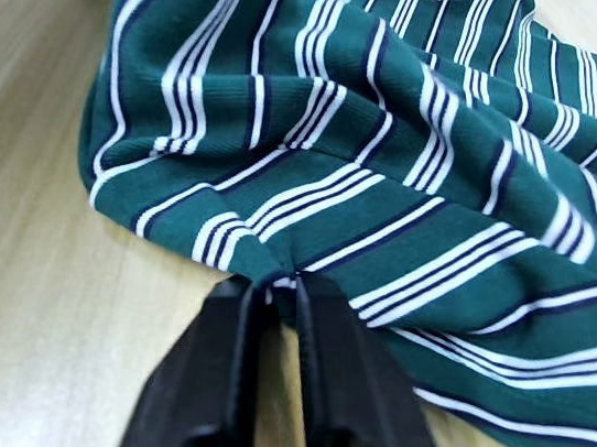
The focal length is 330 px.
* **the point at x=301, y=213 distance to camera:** 4.3 inches
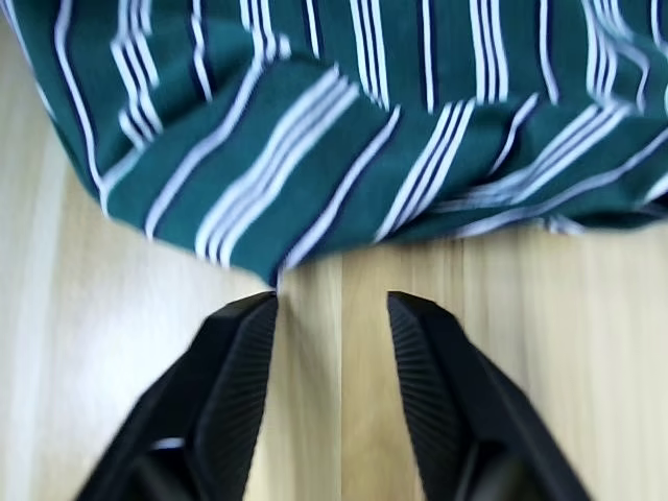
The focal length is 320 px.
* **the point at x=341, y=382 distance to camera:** 4.4 inches
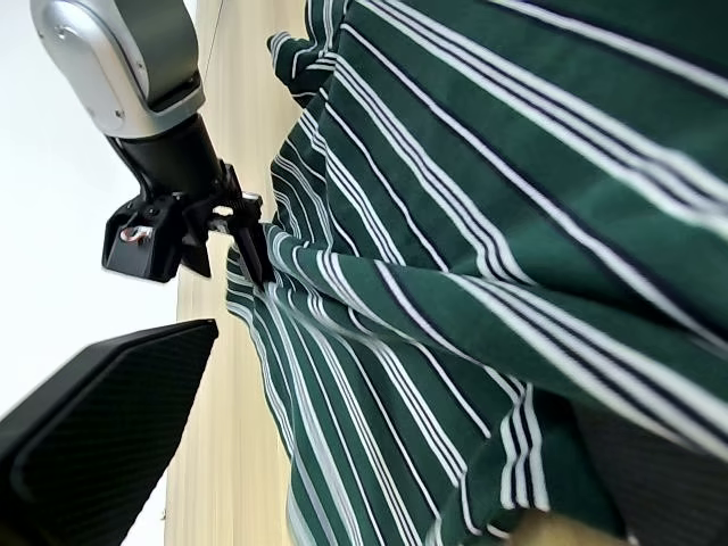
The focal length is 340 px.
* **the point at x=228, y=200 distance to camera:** 10.6 inches
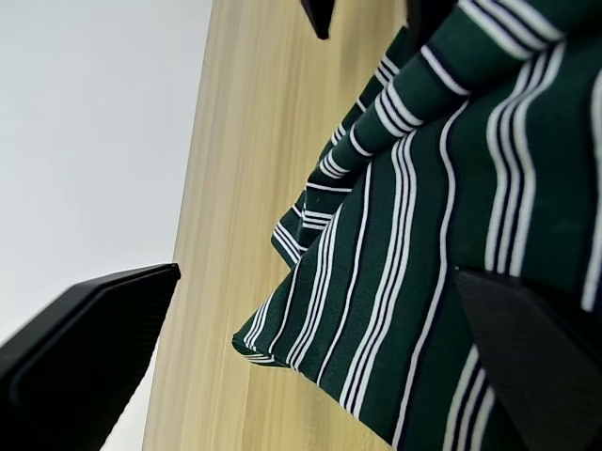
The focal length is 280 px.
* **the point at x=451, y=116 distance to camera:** 4.2 inches
